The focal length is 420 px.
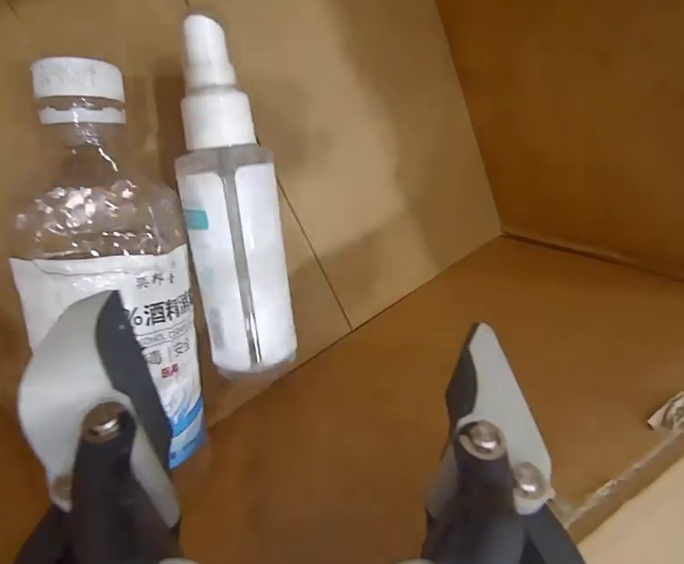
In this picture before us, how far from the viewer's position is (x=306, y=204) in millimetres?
224

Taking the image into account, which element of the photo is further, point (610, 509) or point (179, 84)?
point (179, 84)

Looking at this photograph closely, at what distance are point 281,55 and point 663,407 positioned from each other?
20.9 centimetres

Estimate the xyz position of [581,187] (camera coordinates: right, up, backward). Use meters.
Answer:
(0.112, 0.044, -0.209)

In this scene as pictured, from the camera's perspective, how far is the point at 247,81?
19.8 cm

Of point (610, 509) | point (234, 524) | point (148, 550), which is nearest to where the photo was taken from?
point (148, 550)

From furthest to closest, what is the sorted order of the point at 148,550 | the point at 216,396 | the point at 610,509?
the point at 216,396
the point at 610,509
the point at 148,550

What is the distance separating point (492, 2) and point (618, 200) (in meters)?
0.103

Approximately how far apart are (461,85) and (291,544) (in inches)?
9.49

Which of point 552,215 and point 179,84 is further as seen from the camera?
point 552,215

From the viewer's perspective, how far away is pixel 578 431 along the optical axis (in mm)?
147

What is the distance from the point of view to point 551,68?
0.621 feet

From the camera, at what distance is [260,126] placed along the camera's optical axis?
0.674 feet

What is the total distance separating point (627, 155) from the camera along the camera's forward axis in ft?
0.589

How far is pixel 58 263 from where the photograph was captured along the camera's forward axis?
13.4 centimetres

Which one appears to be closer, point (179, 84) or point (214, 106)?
point (214, 106)

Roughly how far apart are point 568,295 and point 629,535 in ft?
0.369

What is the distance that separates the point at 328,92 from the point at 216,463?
0.195 metres

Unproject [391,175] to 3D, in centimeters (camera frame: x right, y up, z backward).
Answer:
(2.7, 5.8, -24.0)

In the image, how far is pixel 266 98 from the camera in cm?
20.4

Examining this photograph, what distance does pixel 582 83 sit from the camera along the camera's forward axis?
18.0 centimetres

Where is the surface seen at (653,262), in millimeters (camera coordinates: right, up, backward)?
(137, 9, -194)
